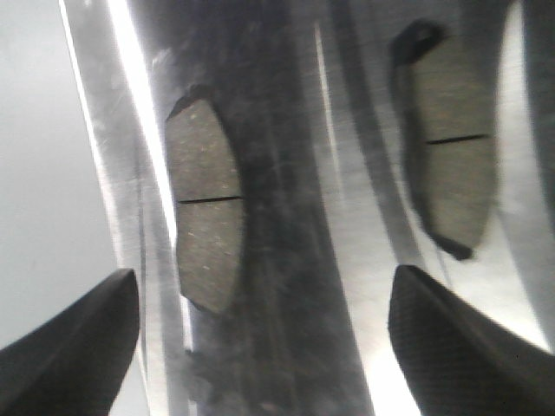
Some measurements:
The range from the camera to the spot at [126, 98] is 21.4 centimetres.
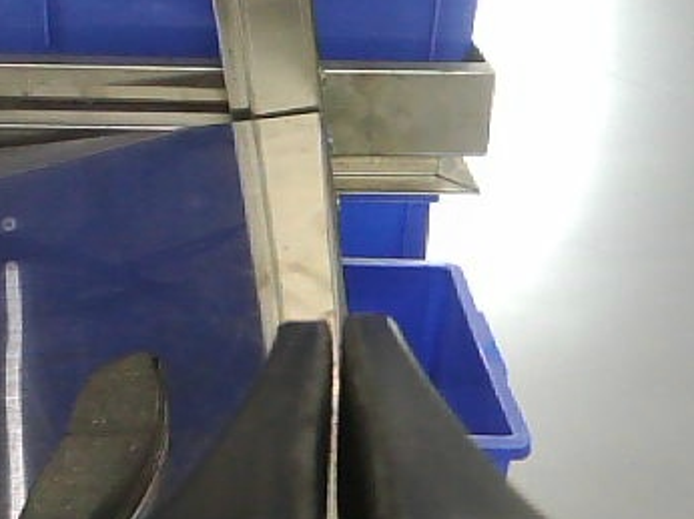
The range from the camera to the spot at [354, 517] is 9.5 centimetres.
